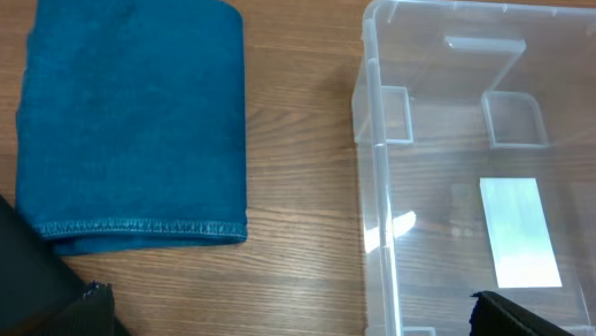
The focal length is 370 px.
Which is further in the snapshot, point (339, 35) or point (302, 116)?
point (339, 35)

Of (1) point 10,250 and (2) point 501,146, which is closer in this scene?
(1) point 10,250

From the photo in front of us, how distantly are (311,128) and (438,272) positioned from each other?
212 millimetres

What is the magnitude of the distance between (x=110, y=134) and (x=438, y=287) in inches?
14.45

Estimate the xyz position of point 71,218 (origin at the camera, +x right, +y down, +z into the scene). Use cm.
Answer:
(-21.0, 4.6, 33.9)

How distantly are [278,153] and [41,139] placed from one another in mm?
237

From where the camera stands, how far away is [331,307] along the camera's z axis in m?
0.377

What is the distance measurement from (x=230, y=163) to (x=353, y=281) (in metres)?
0.176

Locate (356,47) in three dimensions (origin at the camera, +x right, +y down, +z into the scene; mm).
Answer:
(76, -157, 493)

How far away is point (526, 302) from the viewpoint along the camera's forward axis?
0.397 meters

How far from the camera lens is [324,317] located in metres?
0.374

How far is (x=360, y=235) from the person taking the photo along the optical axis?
1.335ft

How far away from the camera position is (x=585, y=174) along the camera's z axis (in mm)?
412

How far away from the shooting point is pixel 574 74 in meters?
0.424

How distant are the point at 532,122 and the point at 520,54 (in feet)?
0.384

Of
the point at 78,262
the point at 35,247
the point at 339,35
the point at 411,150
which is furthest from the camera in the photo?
the point at 339,35

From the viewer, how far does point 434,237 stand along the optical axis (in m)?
0.412

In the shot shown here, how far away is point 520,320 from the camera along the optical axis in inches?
2.97

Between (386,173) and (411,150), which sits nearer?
(386,173)

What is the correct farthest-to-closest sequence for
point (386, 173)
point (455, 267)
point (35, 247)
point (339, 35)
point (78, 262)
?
point (339, 35) → point (455, 267) → point (78, 262) → point (35, 247) → point (386, 173)

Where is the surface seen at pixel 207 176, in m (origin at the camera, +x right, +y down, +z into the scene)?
(-0.088, 0.008, 0.360)

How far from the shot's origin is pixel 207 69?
1.303 feet

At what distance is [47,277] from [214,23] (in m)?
0.302
